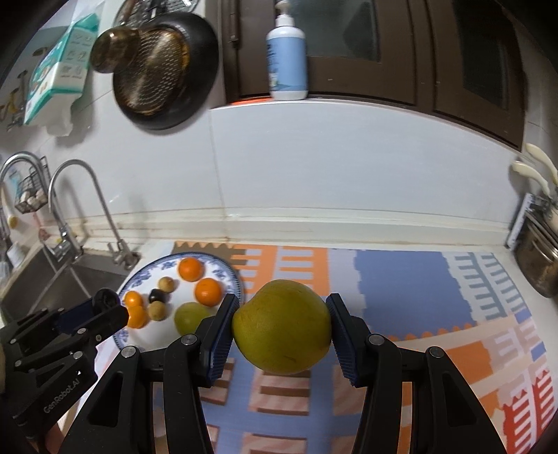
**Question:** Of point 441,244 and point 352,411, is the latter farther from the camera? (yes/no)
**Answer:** no

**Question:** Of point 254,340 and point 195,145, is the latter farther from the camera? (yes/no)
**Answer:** yes

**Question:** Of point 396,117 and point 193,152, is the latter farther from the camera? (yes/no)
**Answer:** yes

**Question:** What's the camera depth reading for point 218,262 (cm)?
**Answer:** 33.6 cm

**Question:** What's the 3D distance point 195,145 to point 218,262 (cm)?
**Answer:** 20.3 cm

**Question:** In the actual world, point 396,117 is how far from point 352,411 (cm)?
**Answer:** 39.3 cm

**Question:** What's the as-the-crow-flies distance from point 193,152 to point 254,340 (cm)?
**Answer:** 34.5 cm

